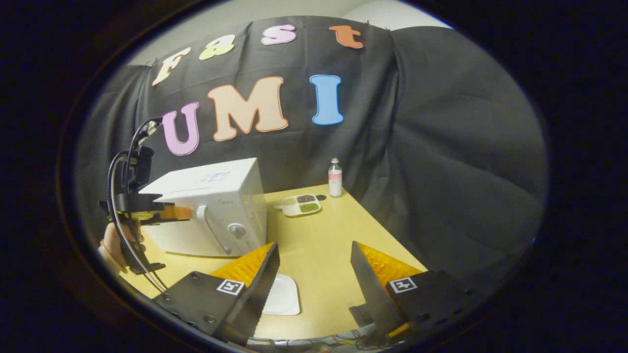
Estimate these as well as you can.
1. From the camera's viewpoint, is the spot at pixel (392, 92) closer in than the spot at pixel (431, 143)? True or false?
False
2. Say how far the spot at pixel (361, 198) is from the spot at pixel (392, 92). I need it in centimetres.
77.7 cm
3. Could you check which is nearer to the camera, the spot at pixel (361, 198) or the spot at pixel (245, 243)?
The spot at pixel (245, 243)
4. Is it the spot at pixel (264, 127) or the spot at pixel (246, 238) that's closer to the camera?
The spot at pixel (246, 238)
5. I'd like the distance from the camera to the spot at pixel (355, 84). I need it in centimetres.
66.8 cm
